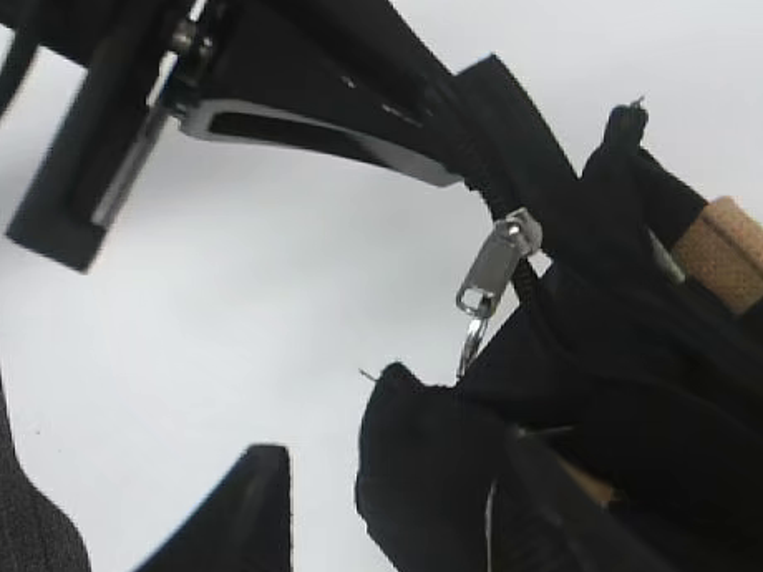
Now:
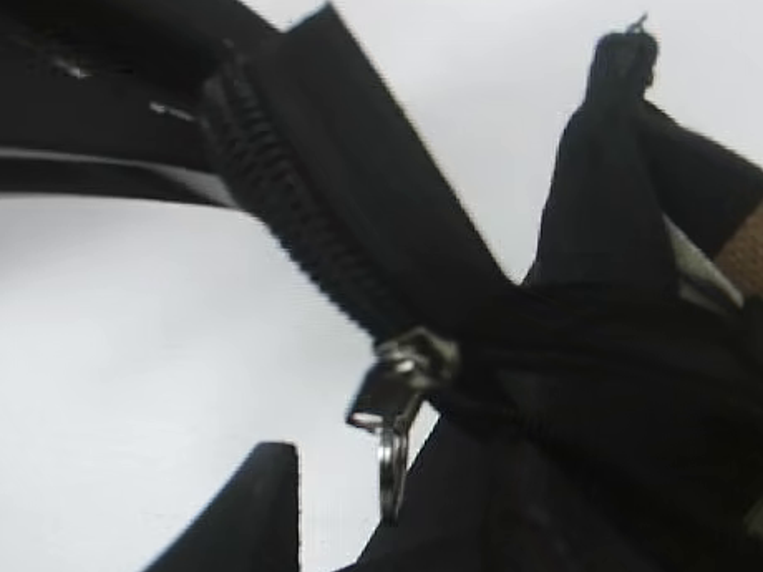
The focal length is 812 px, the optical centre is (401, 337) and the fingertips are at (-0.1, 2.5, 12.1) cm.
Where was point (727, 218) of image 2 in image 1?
[680, 226]
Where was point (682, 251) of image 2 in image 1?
[654, 246]
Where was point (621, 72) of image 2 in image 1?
[624, 129]
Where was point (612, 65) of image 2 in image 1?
[619, 125]
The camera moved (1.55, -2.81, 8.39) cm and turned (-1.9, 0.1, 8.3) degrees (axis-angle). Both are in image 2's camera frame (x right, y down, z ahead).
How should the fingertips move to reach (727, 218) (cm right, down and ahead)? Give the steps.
Same point in image 1: (680, 226)
Lens distortion: small
With the camera's turn undone = (680, 226) rotated by (1.9, -0.1, -8.3) degrees = (659, 159)
Disparity in x = 659 − 727 = -68 px
Pixels from centre = 659 − 401 = 258 px
Depth = (focal length × move right − pixels from centre × move ahead) / disparity = (812 × 1.55 − 258 × 8.39) / (-68) = (1258.6 − 2164.62) / (-68) = -906.02 / (-68) = 13.3 cm
Right of the camera = (x − centre x) × depth / focal length = (727 − 401) × 13.3 / 812 = 5.3 cm
Down from the camera = (y − centre y) × depth / focal length = (218 − 337) × 13.3 / 812 = -1.9 cm
Offset = (right, down, depth) − fingertips = (5.3, -1.9, 13.3) − (-0.1, 2.5, 12.1) = (5.4, -4.4, 1.2) cm
Between the fingers? no
